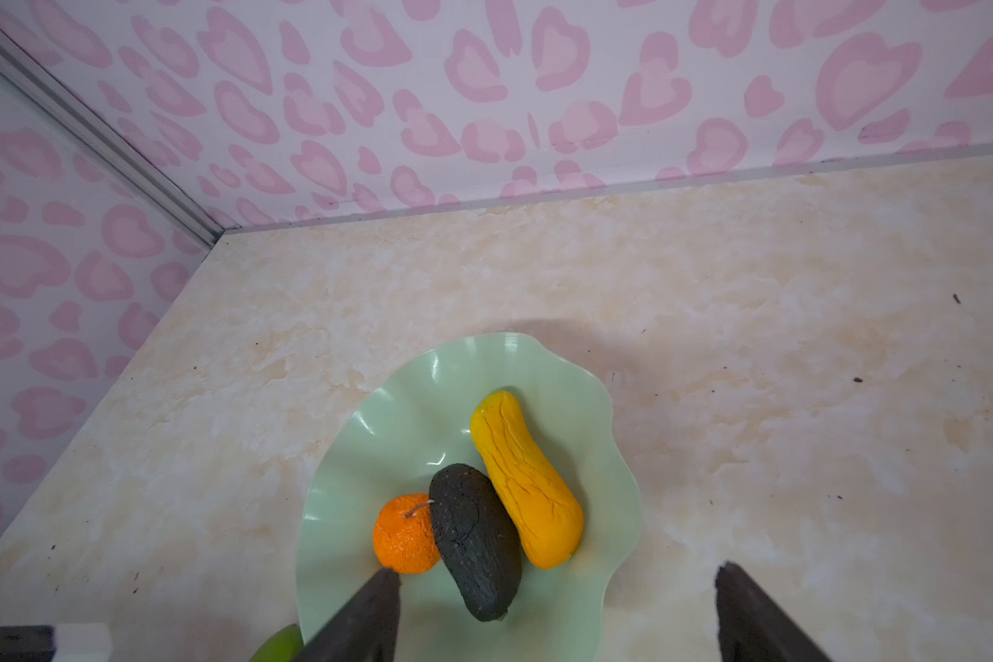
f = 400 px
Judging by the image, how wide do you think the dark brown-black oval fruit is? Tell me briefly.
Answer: Just about 4.7 centimetres.
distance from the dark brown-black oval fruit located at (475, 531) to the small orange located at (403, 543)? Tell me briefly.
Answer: ~5.8 centimetres
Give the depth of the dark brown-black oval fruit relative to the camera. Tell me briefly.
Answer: Close to 24.8 centimetres.
